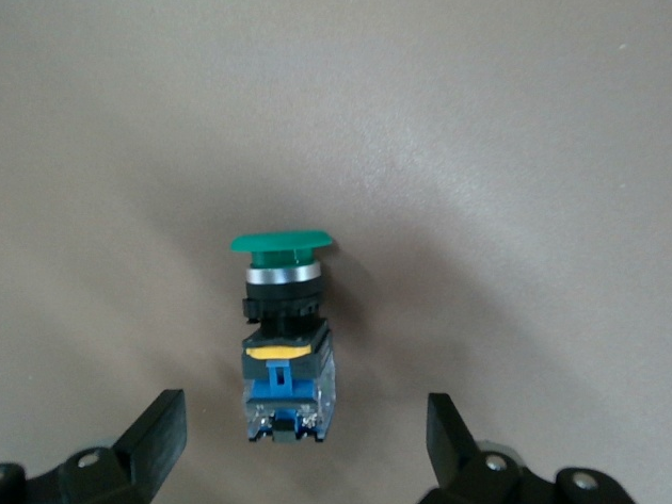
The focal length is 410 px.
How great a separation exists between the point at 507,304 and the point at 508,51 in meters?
0.101

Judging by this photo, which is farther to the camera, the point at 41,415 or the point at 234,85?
the point at 41,415

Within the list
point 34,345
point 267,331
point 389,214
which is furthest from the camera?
point 34,345

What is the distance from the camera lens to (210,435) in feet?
0.634

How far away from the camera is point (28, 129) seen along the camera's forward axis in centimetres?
19.0

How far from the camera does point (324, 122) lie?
0.568 feet

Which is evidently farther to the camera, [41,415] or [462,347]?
[41,415]

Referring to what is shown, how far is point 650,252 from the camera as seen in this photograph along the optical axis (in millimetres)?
162

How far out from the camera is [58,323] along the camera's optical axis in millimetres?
198

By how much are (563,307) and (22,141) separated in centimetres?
25.2

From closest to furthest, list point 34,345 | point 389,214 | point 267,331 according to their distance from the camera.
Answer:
1. point 267,331
2. point 389,214
3. point 34,345

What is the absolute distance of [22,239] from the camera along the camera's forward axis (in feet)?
0.642

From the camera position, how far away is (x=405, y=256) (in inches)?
6.86

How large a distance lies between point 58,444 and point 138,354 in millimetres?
66

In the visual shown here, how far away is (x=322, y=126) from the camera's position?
173 mm

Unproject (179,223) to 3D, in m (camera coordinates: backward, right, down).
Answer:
(-0.185, -0.070, -0.013)

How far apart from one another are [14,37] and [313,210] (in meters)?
0.158

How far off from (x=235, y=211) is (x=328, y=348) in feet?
0.236

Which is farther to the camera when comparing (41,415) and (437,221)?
(41,415)

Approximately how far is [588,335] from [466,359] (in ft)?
0.164

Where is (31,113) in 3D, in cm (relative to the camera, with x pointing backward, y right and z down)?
(-18.9, -14.1, -6.4)

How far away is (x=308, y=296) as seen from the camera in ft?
0.508

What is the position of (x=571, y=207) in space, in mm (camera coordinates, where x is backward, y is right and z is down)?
(-164, 94, -18)
